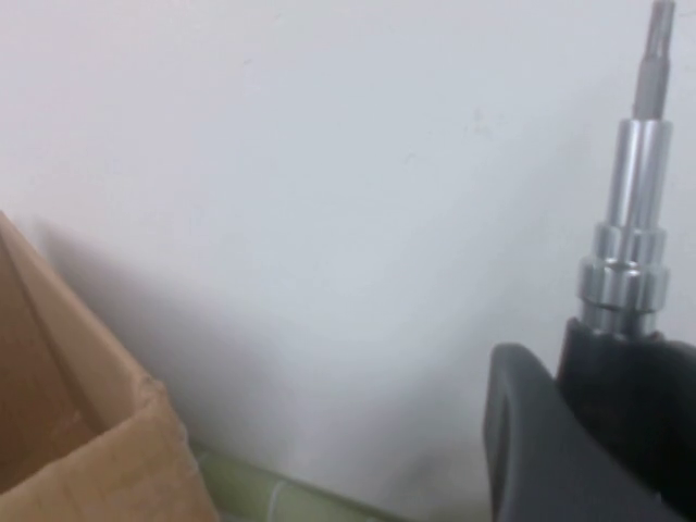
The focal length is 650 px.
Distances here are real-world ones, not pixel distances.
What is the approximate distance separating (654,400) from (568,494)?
5.0 cm

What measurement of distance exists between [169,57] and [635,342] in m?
0.210

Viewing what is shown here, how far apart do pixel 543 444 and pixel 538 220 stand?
0.133 m

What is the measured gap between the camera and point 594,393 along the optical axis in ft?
0.384

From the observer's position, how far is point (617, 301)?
0.119 m

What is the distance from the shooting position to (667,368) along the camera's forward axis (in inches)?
4.26

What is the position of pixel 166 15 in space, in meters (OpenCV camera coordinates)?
(-0.066, -0.097, 0.253)

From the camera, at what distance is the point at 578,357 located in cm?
12.1

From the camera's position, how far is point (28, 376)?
15.88 inches

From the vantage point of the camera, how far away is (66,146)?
0.326 meters

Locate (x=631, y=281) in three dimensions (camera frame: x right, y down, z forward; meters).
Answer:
(0.052, 0.002, 0.118)

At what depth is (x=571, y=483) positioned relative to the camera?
0.072 meters

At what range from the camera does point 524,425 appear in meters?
0.088

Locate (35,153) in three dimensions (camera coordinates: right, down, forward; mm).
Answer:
(-159, -60, 346)

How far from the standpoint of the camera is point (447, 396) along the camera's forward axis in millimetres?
265
